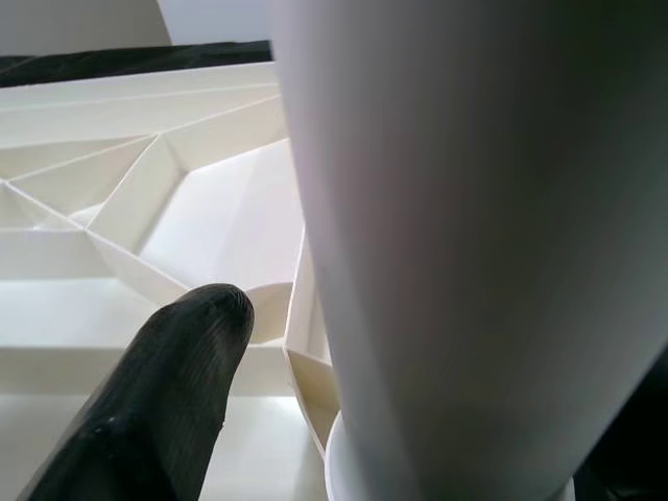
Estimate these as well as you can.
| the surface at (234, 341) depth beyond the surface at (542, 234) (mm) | 38 |
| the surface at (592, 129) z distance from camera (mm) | 41 |
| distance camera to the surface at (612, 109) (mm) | 39 |
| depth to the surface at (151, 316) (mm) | 78 |
